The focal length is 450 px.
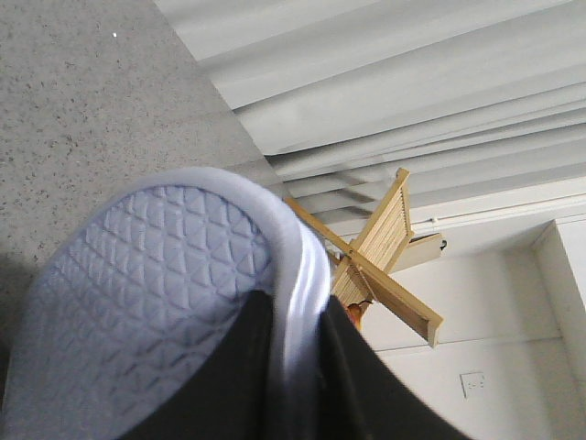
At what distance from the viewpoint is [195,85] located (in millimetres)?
607

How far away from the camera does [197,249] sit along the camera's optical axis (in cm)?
12.6

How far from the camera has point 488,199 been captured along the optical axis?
1.256 meters

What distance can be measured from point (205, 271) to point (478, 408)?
1833 mm

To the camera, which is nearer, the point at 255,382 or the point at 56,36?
the point at 255,382

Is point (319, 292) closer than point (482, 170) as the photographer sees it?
Yes

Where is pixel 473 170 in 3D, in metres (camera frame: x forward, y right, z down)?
(1.098, 0.436, -0.074)

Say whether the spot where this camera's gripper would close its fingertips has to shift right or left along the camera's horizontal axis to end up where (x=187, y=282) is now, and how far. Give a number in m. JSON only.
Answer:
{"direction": "left", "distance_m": 0.028}

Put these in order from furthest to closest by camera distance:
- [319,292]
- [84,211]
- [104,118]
[104,118] → [84,211] → [319,292]

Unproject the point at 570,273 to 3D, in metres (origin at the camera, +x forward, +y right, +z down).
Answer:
(1.428, 0.869, 0.225)

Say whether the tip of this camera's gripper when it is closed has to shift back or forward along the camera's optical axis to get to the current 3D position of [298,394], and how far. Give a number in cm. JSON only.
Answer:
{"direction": "back", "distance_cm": 2.5}

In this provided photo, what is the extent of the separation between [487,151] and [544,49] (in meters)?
0.345

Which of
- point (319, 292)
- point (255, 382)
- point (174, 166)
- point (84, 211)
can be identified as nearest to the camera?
point (255, 382)

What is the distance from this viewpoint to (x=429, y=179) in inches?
43.77

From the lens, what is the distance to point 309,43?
65.0 cm

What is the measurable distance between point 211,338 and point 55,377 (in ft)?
0.189

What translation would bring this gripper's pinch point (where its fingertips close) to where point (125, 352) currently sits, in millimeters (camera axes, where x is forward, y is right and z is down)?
(8, -45, 8)

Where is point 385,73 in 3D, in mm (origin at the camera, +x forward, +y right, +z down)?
(725, 146, -205)

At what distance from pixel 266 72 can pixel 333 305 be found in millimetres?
609

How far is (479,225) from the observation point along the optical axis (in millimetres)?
1447

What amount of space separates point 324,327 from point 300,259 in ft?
0.056

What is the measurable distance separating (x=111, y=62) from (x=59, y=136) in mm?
116

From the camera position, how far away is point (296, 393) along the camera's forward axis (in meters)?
0.091

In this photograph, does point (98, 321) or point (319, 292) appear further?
point (98, 321)

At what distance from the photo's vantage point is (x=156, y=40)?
515mm

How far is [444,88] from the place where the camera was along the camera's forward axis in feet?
2.491

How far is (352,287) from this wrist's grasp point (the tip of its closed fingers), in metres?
0.899
